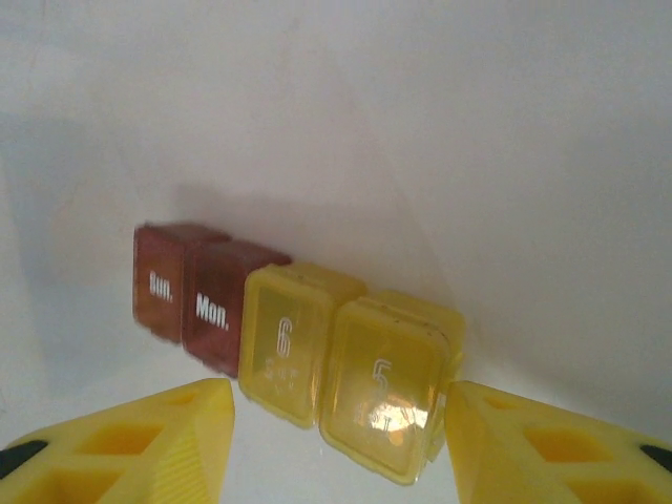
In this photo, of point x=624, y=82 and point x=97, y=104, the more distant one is point x=97, y=104.
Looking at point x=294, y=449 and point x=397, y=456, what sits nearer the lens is point x=397, y=456.
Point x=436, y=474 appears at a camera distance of 11.9 cm.
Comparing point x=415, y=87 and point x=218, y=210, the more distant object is point x=218, y=210.
